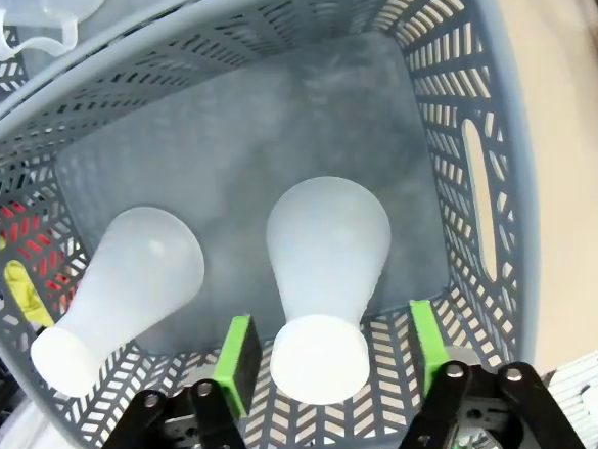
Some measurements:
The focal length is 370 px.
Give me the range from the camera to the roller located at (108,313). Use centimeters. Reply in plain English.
I can't see the roller here.
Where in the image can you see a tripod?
I can't see the tripod here.
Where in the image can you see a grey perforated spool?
There isn't a grey perforated spool in this view.
Straight-line distance, the translucent white conical flask located at (326,264) to the spot at (11,300), in centimeters? Reply in plain English.
Measured in 3D, the distance from the translucent white conical flask located at (326,264) to the spot at (11,300) is 21.4 cm.
Are the camera and the spot at (10,141) less than 10 cm apart? (yes/no)
no
What distance separates the spot at (594,93) from the spot at (389,380), in centimeters? Reply in plain English.
The segment joining the spot at (594,93) and the spot at (389,380) has a length of 26.2 cm.
